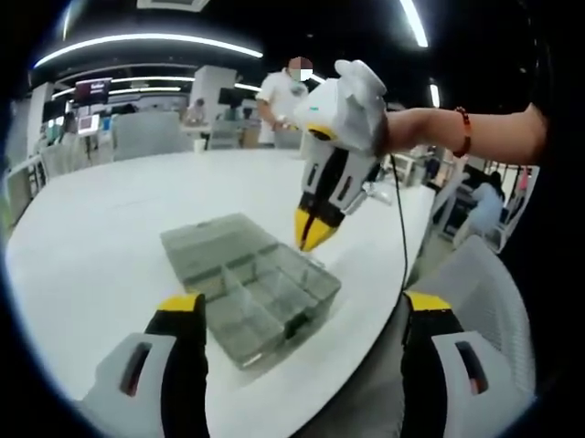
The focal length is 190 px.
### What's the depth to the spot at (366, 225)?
51.6 centimetres

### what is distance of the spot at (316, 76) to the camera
376.1 centimetres

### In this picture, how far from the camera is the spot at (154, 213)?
36.0 centimetres

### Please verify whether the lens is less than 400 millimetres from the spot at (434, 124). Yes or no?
yes

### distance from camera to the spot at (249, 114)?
387.3 centimetres

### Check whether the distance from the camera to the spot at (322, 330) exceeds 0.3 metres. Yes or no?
no

